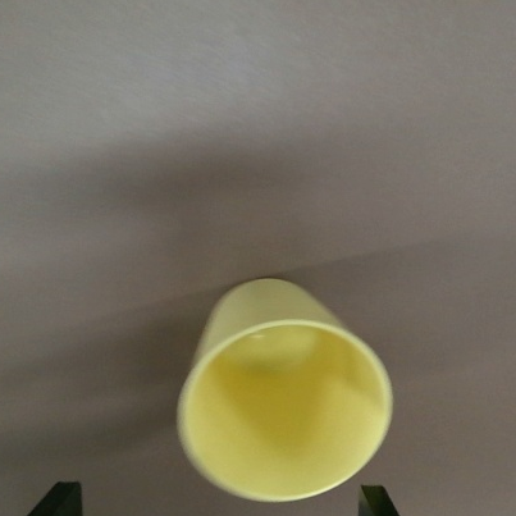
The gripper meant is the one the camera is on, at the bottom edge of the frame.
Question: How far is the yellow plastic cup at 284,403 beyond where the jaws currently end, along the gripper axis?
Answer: about 81mm

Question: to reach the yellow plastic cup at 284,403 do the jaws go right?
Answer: yes

